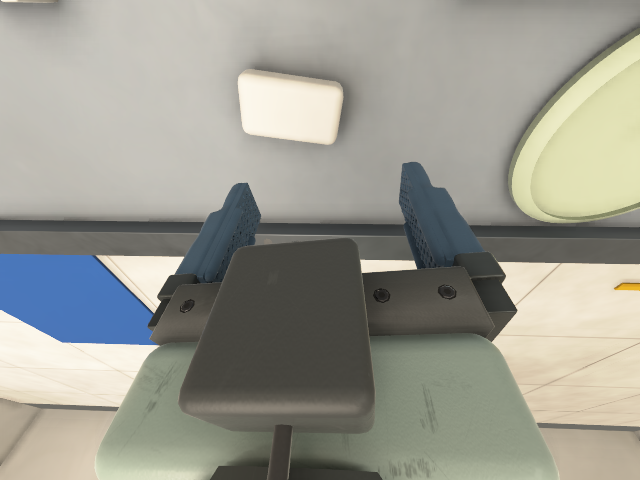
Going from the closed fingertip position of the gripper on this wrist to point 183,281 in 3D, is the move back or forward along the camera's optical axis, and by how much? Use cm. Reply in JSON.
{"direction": "back", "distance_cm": 6.0}

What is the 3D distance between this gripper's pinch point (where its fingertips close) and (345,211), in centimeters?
16.7

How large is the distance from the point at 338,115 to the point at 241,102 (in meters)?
0.085

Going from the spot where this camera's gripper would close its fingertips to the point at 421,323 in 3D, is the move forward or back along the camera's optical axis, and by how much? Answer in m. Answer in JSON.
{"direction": "back", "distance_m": 0.094}

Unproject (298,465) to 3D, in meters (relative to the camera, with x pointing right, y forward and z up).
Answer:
(-0.004, 0.045, -0.043)

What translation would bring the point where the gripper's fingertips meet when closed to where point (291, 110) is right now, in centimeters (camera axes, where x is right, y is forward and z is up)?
(-2.8, 5.1, 8.1)

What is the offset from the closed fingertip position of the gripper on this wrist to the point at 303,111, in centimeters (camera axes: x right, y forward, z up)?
(-1.7, 5.2, 8.0)

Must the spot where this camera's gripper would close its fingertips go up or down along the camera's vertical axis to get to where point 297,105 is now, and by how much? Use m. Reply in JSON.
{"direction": "up", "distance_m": 0.084}

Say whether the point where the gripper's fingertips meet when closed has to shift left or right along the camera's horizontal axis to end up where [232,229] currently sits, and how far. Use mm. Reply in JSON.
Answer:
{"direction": "left", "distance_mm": 48}

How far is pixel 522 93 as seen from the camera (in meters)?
0.217

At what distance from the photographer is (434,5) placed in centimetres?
18.0

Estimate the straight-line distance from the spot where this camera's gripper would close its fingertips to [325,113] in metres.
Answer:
0.095

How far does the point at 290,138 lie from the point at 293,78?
0.047 metres

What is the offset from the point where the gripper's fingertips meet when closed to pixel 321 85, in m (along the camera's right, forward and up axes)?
(-0.002, 0.041, 0.096)

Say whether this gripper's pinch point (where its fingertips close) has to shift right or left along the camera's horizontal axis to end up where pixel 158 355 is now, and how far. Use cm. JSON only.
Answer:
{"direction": "left", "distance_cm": 4.7}

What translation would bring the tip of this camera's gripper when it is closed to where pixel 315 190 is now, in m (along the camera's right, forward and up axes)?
(-0.009, 0.142, 0.031)

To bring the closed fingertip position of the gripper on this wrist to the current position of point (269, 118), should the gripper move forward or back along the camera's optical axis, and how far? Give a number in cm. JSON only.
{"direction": "forward", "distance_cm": 5.6}

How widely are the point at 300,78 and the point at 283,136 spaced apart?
49 mm

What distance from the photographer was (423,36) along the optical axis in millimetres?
192

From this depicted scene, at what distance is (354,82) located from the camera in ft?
0.708
